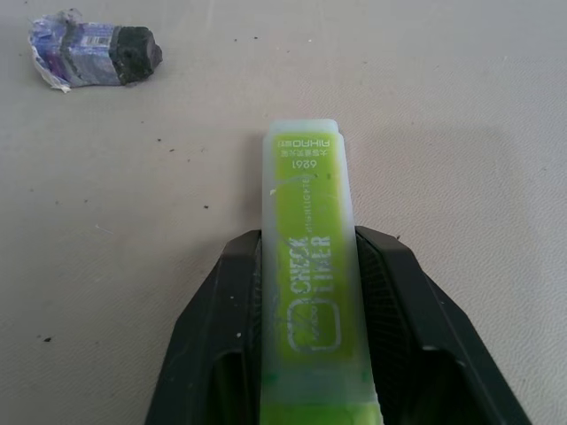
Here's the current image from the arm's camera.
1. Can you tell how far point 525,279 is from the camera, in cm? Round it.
10 cm
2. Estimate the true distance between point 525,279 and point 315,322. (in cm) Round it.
7 cm
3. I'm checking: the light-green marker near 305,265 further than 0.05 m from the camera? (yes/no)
yes
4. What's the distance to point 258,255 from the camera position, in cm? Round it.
8 cm
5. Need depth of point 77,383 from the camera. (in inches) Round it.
3 in
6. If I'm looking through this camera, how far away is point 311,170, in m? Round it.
0.10 m
